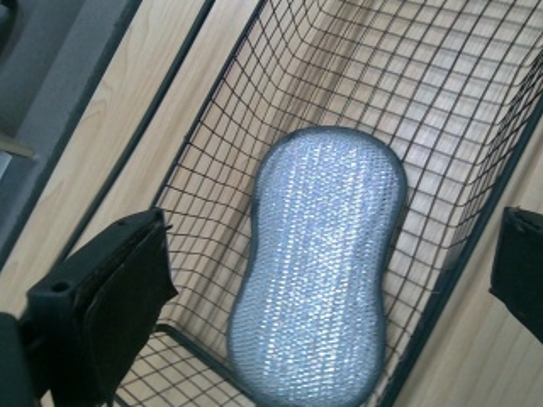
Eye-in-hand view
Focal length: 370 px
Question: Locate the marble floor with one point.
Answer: Not visible.

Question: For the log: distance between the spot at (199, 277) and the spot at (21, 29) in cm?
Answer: 163

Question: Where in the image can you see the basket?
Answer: (474, 229)

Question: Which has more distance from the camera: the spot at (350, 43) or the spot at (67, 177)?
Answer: spot at (67, 177)

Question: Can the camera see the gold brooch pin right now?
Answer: No.

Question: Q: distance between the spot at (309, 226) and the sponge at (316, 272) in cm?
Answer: 3

